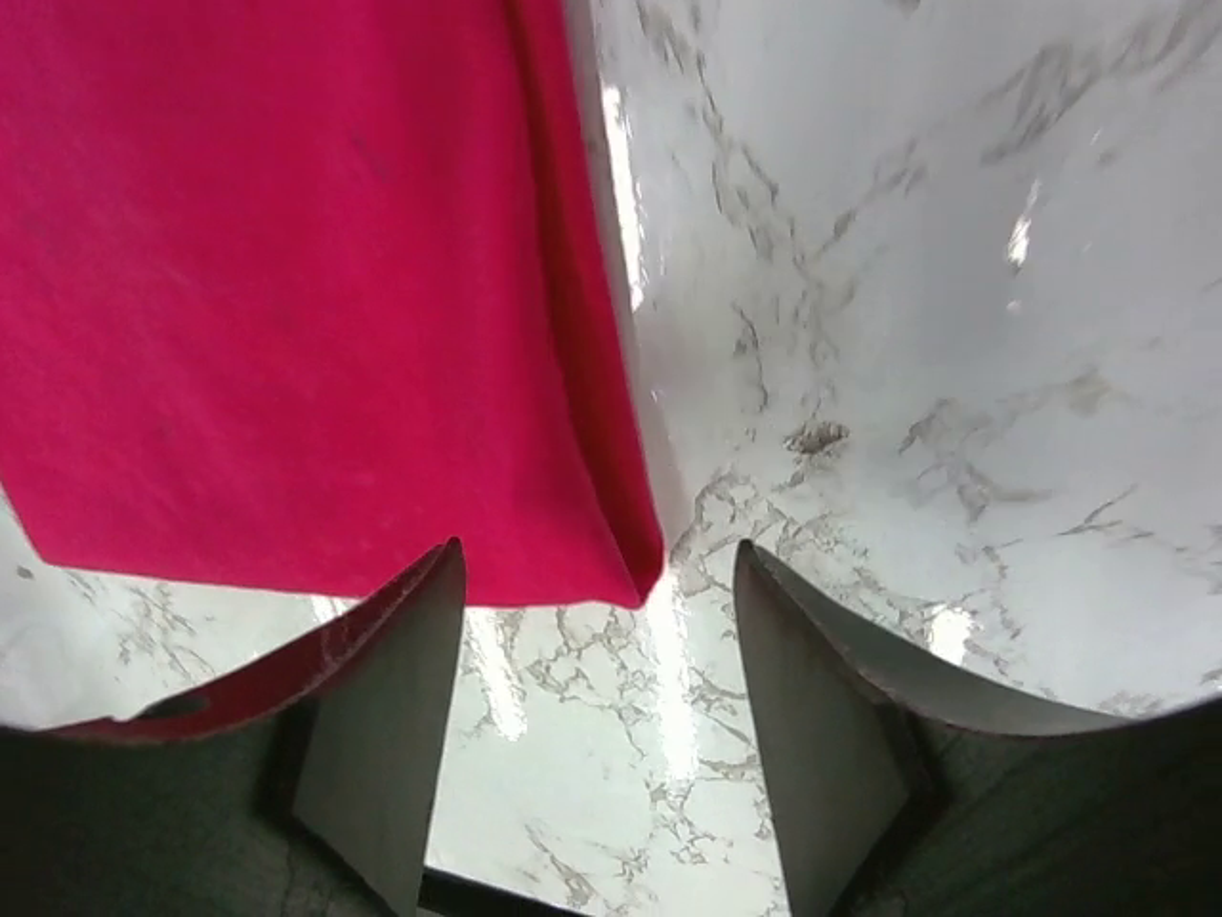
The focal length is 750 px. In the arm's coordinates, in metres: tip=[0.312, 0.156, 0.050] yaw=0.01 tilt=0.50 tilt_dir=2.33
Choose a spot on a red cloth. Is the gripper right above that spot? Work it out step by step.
Red cloth: at (308, 319)
Spot straight below the gripper: (649, 482)
Error right in the image ≈ -0.083 m
Error up in the image ≈ 0.034 m
Image right, in the arm's axes = (cos(yaw), sin(yaw)) = (cos(0.01), sin(0.01)) = (1.000, 0.010)
Image up, in the arm's axes = (-sin(yaw), cos(yaw)) = (-0.010, 1.000)
Move = error right × image right + error up × image up = -0.083 × (1.000, 0.010) + 0.034 × (-0.010, 1.000) = (-0.083, 0.033) m
Target = tip + move = (0.312, 0.156) + (-0.083, 0.033) = (0.229, 0.189) m
Distance to move = √((-0.083)² + 0.033²) = 0.089 m
Lined up (within 0.02 m)? 0.089 ≥ 0.02, so no
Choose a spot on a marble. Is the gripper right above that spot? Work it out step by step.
Marble: at (919, 276)
Spot straight below the gripper: (649, 482)
Error right in the image ≈ 0.052 m
Error up in the image ≈ 0.053 m
Image right, in the arm's axes = (cos(yaw), sin(yaw)) = (cos(0.01), sin(0.01)) = (1.000, 0.010)
Image up, in the arm's axes = (-sin(yaw), cos(yaw)) = (-0.010, 1.000)
Move = error right × image right + error up × image up = 0.052 × (1.000, 0.010) + 0.053 × (-0.010, 1.000) = (0.051, 0.054) m
Target = tip + move = (0.312, 0.156) + (0.051, 0.054) = (0.363, 0.210) m
Distance to move = √(0.051² + 0.054²) = 0.074 m
Lined up (within 0.02 m)? 0.074 ≥ 0.02, so no
